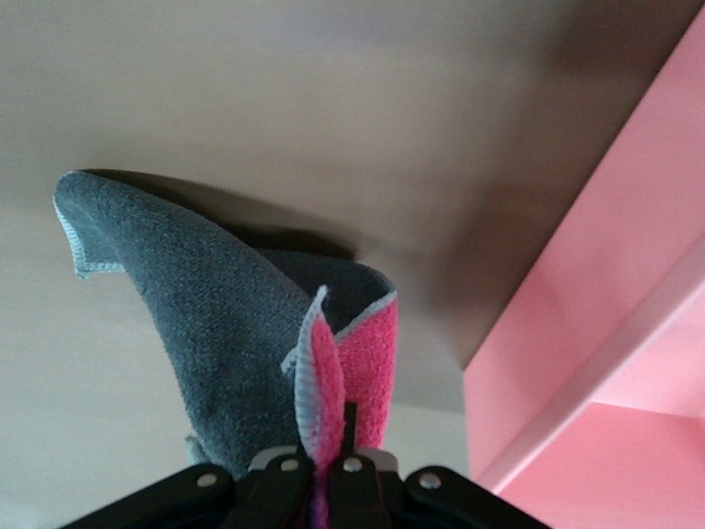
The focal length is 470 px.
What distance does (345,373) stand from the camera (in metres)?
0.17

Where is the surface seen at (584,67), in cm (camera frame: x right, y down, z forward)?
(10.4, -8.8, 20.6)

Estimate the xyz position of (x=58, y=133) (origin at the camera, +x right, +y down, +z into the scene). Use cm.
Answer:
(-14.4, -6.4, 23.2)

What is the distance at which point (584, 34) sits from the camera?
0.645ft

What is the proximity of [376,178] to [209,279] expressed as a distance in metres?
0.10

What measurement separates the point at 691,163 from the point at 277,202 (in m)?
0.19

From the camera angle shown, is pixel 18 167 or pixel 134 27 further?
pixel 18 167

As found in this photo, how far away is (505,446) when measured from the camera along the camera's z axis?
0.26 metres

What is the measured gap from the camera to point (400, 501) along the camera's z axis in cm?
11.0

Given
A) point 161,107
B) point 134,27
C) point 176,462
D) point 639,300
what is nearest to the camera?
point 639,300

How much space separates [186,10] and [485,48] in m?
0.13

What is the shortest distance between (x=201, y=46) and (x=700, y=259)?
0.696 ft

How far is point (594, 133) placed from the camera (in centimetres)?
22.6

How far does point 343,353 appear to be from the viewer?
0.18 m

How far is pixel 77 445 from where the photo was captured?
43.1 centimetres

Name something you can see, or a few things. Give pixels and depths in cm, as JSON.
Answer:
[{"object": "cloth", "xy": [224, 311], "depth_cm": 19.5}]

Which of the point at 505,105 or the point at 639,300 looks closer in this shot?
the point at 639,300

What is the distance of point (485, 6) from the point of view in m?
0.19
